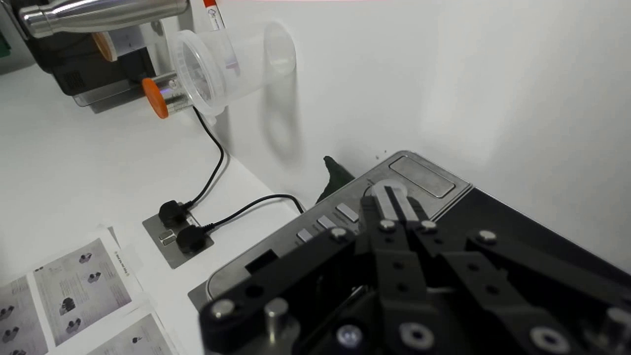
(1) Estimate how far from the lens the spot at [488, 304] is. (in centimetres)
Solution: 8.1 centimetres
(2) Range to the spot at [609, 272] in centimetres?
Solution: 24.6 centimetres
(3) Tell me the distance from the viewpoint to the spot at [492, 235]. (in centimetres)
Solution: 11.8 centimetres
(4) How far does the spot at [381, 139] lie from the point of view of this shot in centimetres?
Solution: 39.7 centimetres
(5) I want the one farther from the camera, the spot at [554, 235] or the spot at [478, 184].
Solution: the spot at [478, 184]
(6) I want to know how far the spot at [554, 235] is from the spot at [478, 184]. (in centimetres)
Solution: 7.6 centimetres
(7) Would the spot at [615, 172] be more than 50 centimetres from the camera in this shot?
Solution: no
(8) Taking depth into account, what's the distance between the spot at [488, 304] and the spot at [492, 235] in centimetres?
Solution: 4.3 centimetres
